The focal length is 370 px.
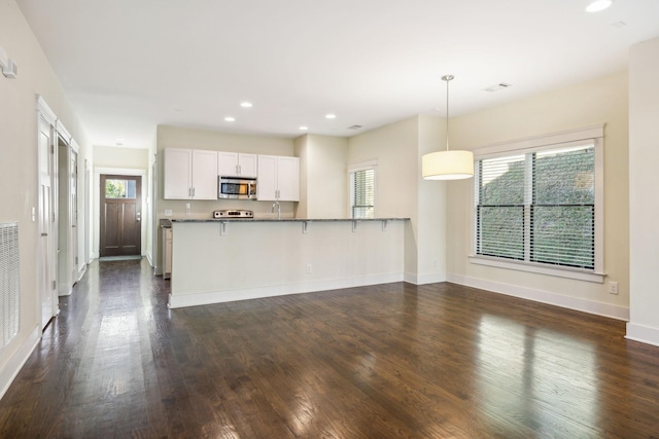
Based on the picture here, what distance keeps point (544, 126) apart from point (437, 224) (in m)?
2.06

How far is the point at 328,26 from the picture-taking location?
3100mm

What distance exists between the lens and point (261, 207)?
7656 millimetres

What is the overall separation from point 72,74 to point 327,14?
10.2ft

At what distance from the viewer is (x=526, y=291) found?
493 centimetres

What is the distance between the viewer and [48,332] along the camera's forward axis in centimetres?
350

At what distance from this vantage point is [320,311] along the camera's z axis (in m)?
4.29

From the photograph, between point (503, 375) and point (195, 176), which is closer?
point (503, 375)

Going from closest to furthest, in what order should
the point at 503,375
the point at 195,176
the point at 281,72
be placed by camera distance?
1. the point at 503,375
2. the point at 281,72
3. the point at 195,176

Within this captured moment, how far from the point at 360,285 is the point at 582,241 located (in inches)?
115

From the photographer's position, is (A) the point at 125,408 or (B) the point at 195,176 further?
(B) the point at 195,176

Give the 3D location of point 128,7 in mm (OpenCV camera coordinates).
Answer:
(-1511, -1592, 2807)

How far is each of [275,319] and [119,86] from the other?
340 centimetres

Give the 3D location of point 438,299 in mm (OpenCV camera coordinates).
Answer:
(1405, 1039, 4836)

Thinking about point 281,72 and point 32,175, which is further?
point 281,72

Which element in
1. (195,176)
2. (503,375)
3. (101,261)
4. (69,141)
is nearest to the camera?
(503,375)

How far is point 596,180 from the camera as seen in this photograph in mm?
4191

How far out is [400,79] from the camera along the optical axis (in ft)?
14.2

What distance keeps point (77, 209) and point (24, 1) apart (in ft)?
13.0

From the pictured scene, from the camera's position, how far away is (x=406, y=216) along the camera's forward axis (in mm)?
6090

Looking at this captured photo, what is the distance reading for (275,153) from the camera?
7.76 m

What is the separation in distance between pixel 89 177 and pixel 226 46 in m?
6.08

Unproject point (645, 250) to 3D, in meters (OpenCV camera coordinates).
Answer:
(2.81, 0.28, 3.33)
